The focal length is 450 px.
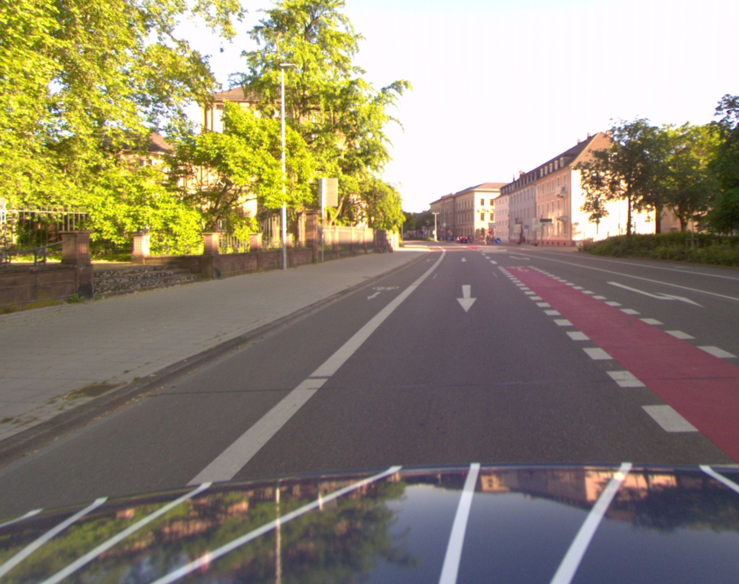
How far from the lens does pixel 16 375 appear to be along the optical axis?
6402mm

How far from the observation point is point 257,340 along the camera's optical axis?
7.78 meters

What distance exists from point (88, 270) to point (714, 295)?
47.9 ft

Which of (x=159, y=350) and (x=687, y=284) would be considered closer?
(x=159, y=350)

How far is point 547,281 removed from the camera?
1435 centimetres

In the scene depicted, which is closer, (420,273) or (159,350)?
(159,350)

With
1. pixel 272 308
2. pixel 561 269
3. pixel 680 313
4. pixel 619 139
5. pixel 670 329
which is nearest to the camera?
pixel 670 329

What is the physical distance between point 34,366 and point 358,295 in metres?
7.60

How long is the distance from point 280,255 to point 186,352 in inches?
534

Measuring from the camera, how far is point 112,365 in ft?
21.9

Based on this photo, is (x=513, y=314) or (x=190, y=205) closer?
(x=513, y=314)

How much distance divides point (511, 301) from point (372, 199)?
103 ft

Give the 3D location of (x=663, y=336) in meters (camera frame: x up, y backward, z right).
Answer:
(-0.75, -6.28, 4.61)

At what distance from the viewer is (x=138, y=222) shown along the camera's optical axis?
1835 centimetres

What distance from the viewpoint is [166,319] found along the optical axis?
9693 mm

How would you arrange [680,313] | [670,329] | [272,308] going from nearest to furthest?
[670,329], [680,313], [272,308]

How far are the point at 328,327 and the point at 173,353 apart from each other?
2.50m

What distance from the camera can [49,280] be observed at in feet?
34.5

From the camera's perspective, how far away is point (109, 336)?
8.34 m

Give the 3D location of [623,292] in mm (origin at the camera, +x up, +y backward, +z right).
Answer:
(-94, -10963, 6868)

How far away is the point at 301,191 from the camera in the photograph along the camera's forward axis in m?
22.8

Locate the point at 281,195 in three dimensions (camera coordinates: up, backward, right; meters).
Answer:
(3.87, -18.66, -3.19)

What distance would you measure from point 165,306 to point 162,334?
301 cm
